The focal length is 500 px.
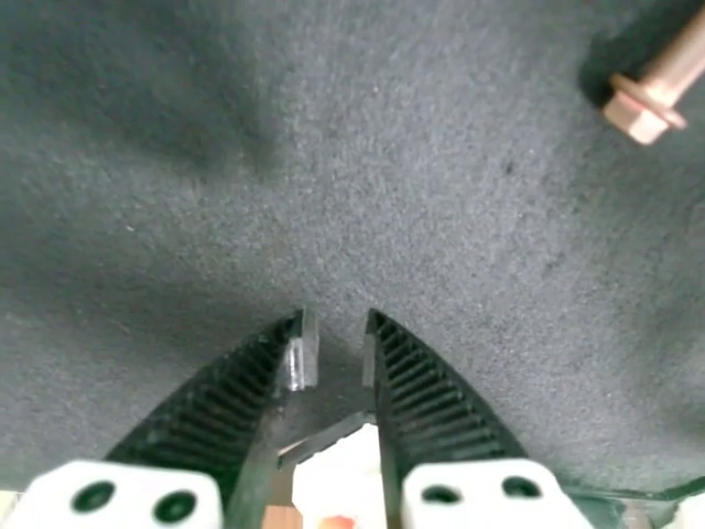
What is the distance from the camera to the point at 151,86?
0.396 ft

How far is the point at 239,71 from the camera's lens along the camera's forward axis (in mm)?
119

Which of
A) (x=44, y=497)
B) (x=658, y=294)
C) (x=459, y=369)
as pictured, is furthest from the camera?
(x=459, y=369)

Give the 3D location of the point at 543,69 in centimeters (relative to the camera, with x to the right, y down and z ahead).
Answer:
(4.7, -4.8, 12.3)

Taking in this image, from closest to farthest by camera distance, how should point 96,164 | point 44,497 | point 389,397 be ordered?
1. point 44,497
2. point 389,397
3. point 96,164

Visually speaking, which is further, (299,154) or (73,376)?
(73,376)

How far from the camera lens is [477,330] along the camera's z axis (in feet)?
0.600

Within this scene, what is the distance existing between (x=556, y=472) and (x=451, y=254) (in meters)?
0.163

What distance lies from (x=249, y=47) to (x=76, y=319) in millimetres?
111

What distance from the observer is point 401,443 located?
0.291ft

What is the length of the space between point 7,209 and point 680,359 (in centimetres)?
24.2

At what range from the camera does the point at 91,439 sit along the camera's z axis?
216 mm

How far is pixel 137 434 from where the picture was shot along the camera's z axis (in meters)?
0.088

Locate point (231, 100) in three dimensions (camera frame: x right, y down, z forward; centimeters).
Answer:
(-3.0, -4.1, 12.4)

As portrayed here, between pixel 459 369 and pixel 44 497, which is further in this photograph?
pixel 459 369

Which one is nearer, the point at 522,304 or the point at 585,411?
the point at 522,304

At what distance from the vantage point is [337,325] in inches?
6.98

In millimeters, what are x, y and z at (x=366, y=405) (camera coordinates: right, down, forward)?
(6, 58, 209)

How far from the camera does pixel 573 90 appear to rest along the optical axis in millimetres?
126

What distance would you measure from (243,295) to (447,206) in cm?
7.2

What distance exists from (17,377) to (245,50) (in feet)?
0.502

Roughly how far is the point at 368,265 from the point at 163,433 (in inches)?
3.39

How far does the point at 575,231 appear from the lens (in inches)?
6.12
